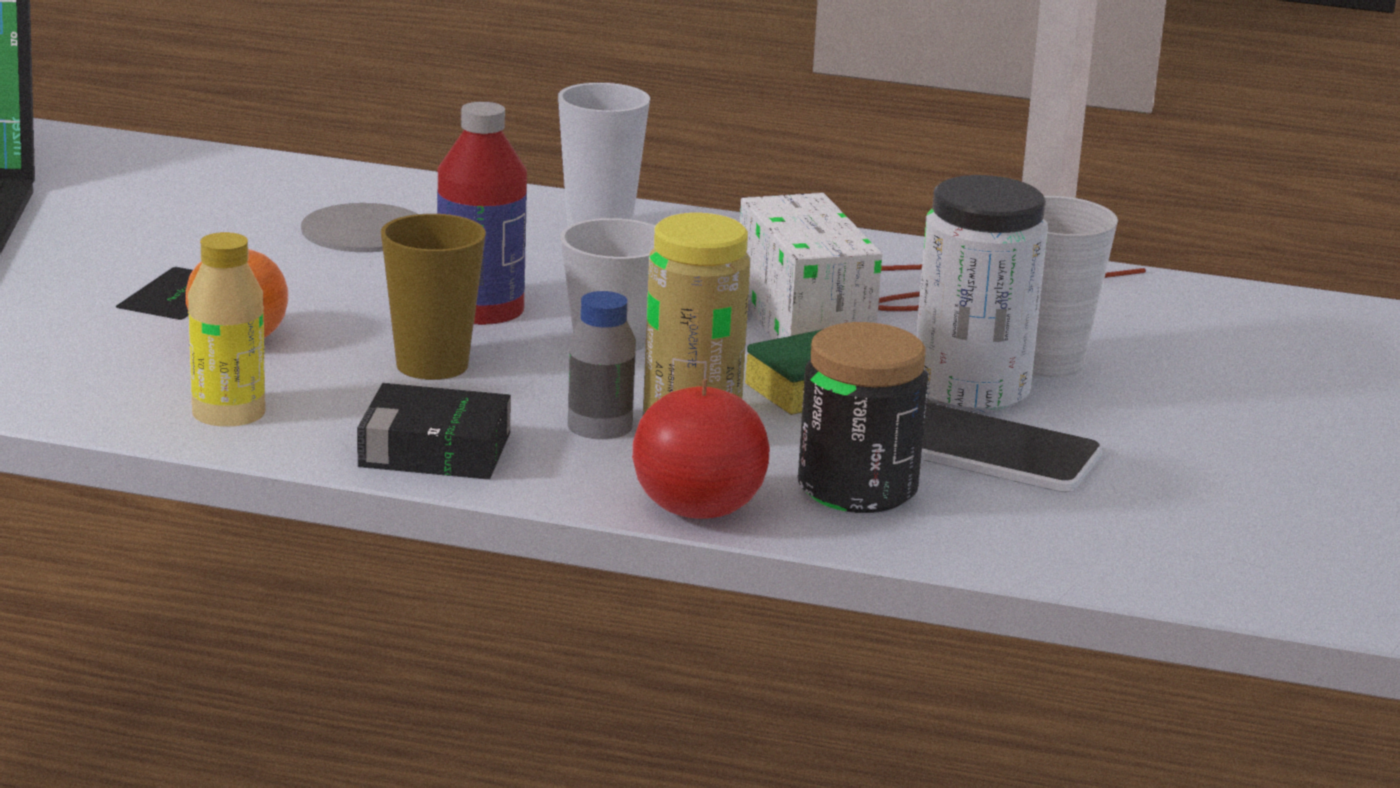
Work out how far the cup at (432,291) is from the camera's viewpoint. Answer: Roughly 180 cm
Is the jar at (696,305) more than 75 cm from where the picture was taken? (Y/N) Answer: Y
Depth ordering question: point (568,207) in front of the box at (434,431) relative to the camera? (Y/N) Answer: N
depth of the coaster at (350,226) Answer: Roughly 208 cm
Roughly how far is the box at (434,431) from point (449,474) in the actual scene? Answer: Roughly 3 cm
